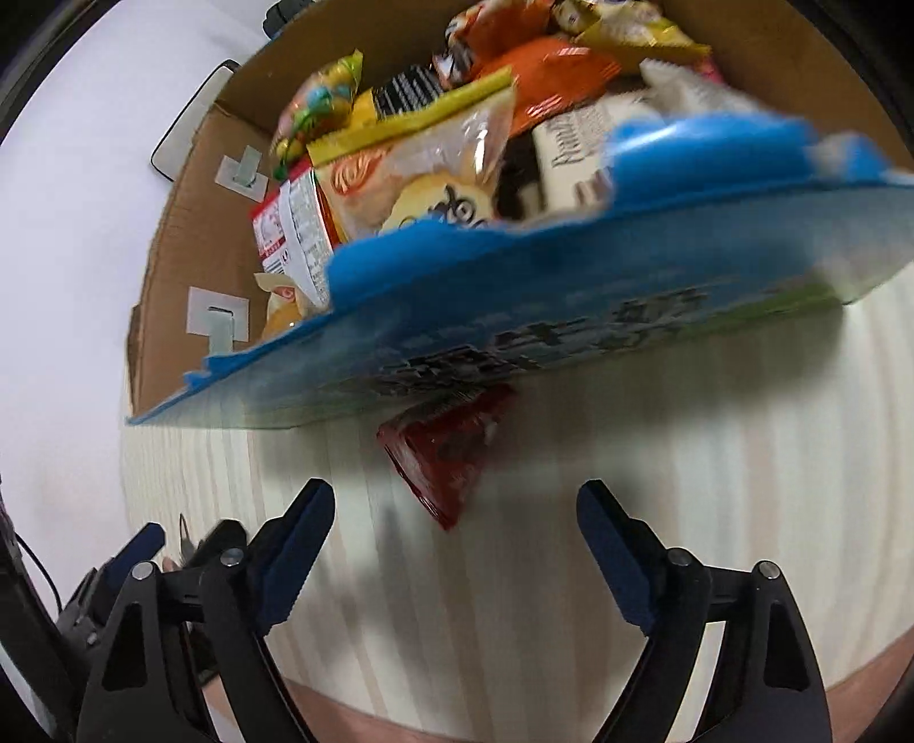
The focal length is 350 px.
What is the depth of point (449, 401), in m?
0.15
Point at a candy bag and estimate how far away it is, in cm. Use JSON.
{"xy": [436, 442], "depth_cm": 14.2}
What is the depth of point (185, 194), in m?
0.14
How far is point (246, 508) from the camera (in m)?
0.24
